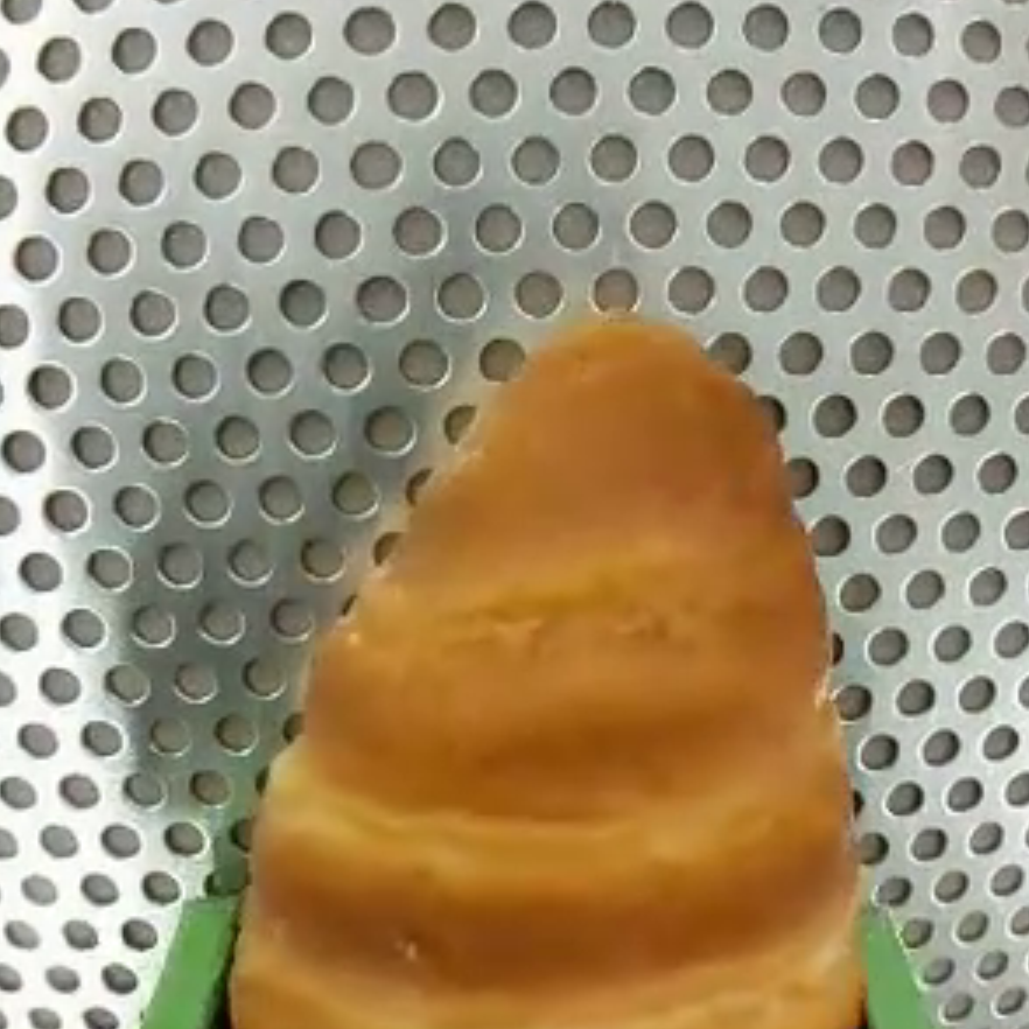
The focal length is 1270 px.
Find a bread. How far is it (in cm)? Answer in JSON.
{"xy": [544, 999], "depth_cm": 10.3}
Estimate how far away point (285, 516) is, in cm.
13.8
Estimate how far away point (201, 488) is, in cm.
13.6
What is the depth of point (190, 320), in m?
0.129
